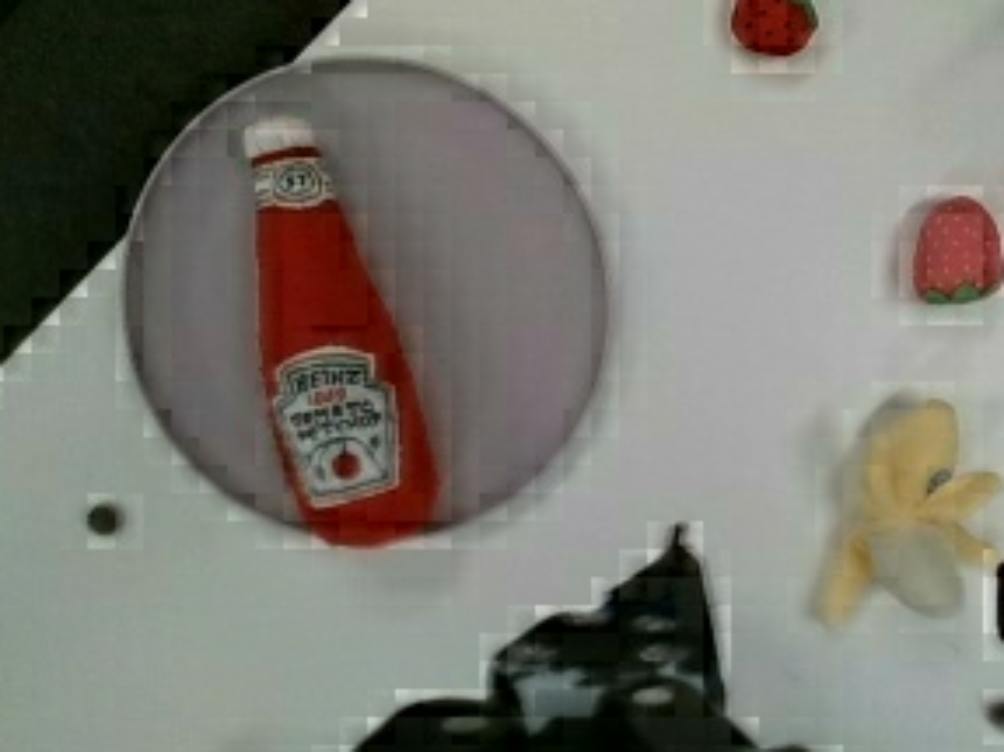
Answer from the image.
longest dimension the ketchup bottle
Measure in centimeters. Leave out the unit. 23.4
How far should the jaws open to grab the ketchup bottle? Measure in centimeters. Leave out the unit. 6.3
